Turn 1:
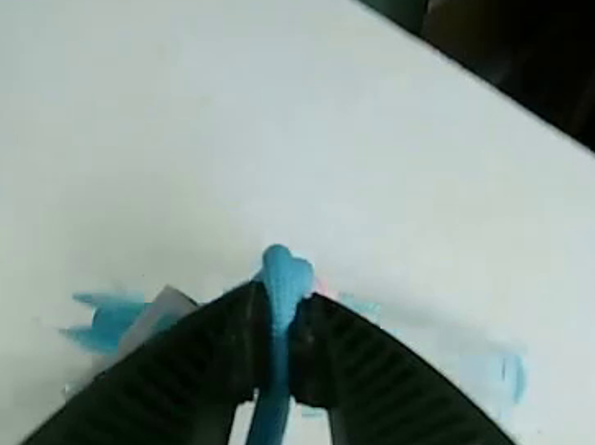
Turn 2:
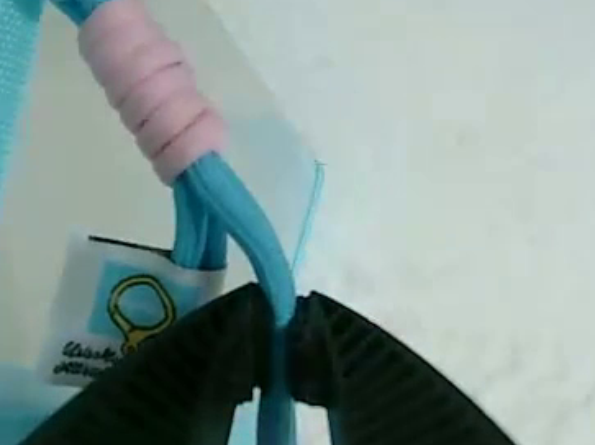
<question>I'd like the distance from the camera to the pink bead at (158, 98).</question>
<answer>12.5 cm.</answer>
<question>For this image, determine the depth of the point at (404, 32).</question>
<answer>35.7 cm.</answer>
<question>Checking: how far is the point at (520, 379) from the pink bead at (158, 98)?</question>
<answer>23.0 cm.</answer>
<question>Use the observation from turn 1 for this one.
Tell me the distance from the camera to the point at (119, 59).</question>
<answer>52.6 cm.</answer>
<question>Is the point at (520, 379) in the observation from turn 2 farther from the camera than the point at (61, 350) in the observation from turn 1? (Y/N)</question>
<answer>N.</answer>
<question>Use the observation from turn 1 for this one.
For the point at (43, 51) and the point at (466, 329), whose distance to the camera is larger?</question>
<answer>The point at (43, 51).</answer>
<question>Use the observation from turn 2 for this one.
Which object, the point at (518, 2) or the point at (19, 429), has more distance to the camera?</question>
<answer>The point at (518, 2).</answer>
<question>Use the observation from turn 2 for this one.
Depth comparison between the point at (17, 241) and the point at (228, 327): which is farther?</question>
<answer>The point at (17, 241).</answer>
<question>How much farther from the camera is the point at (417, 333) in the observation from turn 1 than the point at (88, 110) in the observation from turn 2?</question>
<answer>8.3 cm.</answer>
